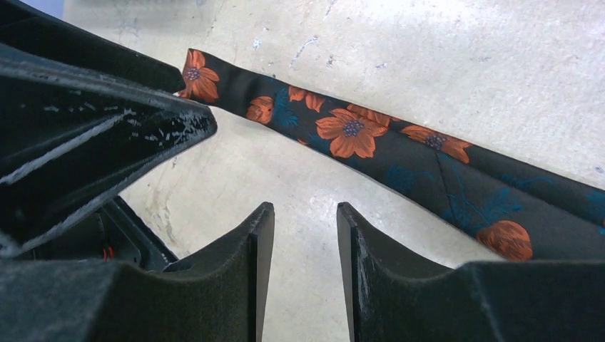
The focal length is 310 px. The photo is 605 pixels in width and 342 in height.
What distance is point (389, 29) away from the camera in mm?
183

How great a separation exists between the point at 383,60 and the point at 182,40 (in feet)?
0.688

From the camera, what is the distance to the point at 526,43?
146 mm

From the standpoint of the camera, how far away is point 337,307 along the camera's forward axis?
0.703ft

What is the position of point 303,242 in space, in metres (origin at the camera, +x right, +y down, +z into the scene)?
(-0.004, 0.049, 0.228)

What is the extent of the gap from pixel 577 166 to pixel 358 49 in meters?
0.130

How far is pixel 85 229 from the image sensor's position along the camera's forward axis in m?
0.361

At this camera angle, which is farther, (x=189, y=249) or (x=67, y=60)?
(x=189, y=249)

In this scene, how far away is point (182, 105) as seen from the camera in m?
0.119

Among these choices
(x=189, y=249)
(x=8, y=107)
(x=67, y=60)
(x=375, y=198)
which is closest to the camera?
(x=8, y=107)

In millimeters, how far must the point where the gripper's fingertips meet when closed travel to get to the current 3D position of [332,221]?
68

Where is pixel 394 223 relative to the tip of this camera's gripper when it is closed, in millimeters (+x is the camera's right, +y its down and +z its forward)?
(54, 13, 38)

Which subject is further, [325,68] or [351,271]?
[325,68]

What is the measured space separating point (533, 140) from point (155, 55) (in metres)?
0.340

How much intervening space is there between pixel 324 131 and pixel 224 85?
0.259 feet

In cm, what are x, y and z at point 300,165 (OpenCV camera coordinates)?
(-0.6, -0.8, 22.5)

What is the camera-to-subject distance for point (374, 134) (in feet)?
0.578

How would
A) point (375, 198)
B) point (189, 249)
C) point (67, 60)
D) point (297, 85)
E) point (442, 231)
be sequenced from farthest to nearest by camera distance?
point (189, 249) > point (297, 85) > point (375, 198) > point (442, 231) > point (67, 60)

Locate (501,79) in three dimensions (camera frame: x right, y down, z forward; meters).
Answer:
(0.096, -0.048, 0.152)

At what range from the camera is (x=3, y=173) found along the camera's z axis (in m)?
0.097

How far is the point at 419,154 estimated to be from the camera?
16.3 centimetres

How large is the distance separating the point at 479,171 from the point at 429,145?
0.090 feet

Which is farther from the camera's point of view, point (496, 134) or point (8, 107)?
point (496, 134)

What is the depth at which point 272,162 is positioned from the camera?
0.241 meters

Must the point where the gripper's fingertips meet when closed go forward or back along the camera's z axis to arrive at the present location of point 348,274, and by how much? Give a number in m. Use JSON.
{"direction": "back", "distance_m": 0.041}

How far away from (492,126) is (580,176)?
0.042 meters

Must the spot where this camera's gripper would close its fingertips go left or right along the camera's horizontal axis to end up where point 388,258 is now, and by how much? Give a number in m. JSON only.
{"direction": "right", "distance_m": 0.022}
